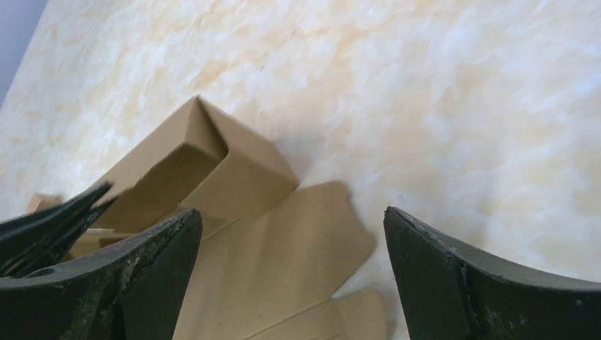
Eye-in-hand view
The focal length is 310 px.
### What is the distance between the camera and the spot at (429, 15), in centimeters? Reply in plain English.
Looking through the camera, the spot at (429, 15) is about 23.8cm away.

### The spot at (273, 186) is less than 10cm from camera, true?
No.

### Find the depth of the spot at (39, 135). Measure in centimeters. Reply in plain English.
The spot at (39, 135) is at a depth of 49.3cm.

